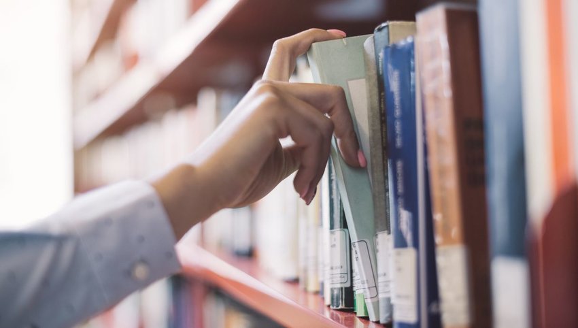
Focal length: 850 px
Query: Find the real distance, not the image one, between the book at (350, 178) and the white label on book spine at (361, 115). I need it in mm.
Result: approximately 53 millimetres
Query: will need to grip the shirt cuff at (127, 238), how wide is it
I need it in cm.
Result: approximately 8.8 centimetres
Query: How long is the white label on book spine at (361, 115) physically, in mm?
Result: approximately 85 millimetres
